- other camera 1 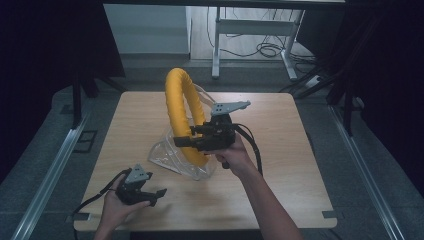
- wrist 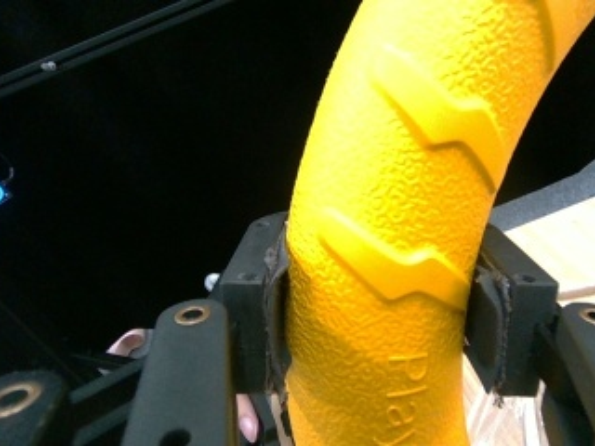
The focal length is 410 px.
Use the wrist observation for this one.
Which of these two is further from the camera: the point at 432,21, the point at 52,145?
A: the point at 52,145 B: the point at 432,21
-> A
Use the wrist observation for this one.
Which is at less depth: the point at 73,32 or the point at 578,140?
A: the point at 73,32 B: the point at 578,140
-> A
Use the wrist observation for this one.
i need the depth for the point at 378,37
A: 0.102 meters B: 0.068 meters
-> B
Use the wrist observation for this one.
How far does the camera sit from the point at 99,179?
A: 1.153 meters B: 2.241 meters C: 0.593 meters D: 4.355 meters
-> A
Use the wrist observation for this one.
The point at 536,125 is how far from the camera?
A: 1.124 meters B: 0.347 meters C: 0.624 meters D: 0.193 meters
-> A
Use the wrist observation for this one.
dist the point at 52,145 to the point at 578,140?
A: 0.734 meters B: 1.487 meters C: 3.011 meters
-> B
